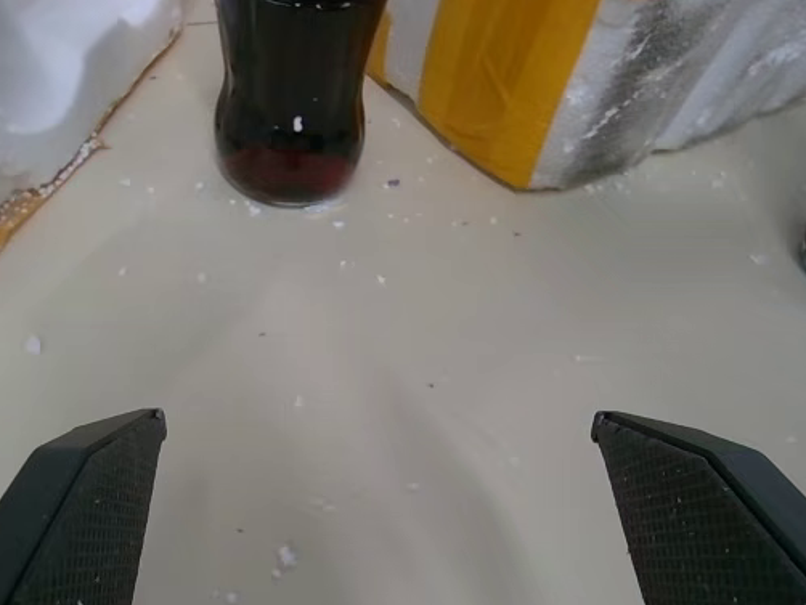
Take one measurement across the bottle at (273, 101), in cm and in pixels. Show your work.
Actual size ≈ 5.2 cm
Opposite edges: (219, 101), (362, 101)
Size in the image = 362 - 219 = 143 px
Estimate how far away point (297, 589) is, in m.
0.15
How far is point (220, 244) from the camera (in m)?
0.22
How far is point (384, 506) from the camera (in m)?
0.17
